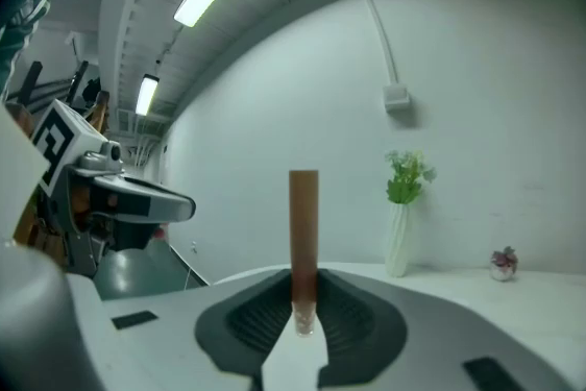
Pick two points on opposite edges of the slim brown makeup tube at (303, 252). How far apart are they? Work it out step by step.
Physical size: about 1.7 cm
Edges: (290, 252), (317, 252)
Size in the image = 317 - 290 = 27 px
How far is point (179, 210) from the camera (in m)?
0.131
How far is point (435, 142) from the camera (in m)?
0.422
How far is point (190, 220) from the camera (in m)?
1.459
